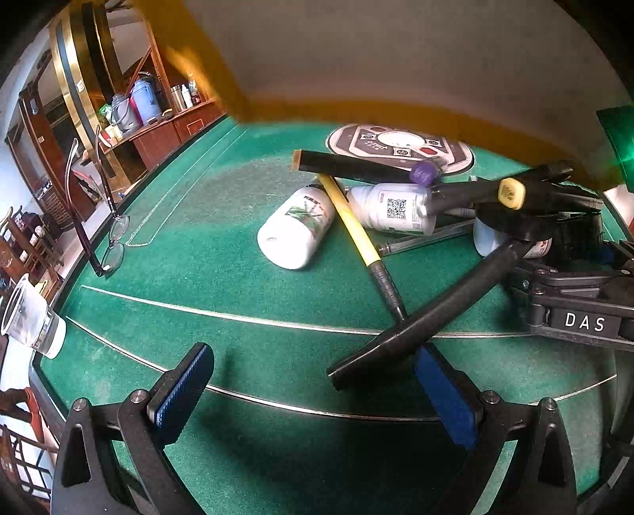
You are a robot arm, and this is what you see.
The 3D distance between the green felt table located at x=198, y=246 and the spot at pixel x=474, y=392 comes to 21 centimeters.
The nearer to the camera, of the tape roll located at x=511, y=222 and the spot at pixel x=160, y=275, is the tape roll located at x=511, y=222.
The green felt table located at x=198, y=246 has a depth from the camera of 19 centimeters.
